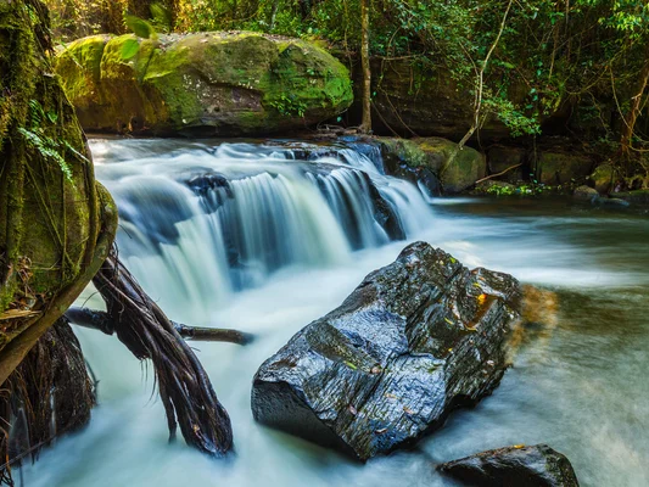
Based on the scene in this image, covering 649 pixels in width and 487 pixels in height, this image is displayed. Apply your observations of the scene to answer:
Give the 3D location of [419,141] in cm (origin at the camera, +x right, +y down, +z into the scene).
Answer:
(200, -214, 1062)

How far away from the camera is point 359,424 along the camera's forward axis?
2817mm

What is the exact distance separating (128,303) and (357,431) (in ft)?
4.61

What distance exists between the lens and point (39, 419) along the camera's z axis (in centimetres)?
239

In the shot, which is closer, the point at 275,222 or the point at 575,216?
the point at 275,222

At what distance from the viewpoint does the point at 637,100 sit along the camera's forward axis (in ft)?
29.7

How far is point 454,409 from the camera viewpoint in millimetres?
3163

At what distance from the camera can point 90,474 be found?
2.72 meters

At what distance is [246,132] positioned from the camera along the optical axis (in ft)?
30.1

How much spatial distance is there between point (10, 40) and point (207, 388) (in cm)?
173

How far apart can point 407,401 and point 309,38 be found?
31.3 feet

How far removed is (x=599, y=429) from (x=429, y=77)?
8.87m

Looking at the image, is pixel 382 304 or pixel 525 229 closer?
pixel 382 304

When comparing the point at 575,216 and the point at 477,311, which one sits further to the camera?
the point at 575,216

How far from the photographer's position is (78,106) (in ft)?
31.6

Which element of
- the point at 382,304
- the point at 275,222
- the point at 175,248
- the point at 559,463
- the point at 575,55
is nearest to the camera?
the point at 559,463

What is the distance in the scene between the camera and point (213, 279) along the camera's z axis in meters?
5.03

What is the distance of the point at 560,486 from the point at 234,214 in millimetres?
4235

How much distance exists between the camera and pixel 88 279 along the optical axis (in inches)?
74.6

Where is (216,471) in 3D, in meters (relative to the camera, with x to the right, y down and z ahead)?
(-0.58, 1.23, 2.71)

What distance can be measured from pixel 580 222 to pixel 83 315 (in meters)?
7.97

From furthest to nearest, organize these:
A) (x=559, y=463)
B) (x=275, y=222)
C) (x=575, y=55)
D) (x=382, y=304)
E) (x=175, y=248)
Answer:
(x=575, y=55)
(x=275, y=222)
(x=175, y=248)
(x=382, y=304)
(x=559, y=463)

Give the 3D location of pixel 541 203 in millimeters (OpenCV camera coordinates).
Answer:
(4172, -762, 9703)
